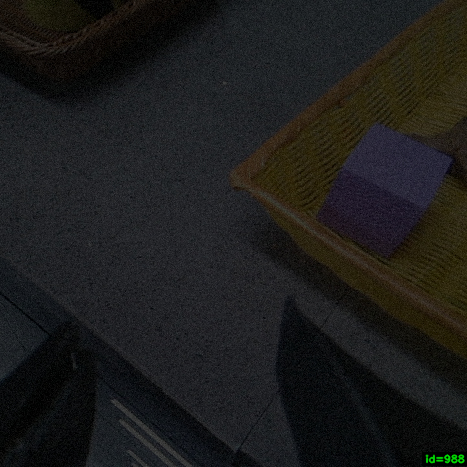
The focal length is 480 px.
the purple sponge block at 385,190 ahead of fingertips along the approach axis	20.7 centimetres.
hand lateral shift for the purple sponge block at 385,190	Right: 13.5 centimetres.
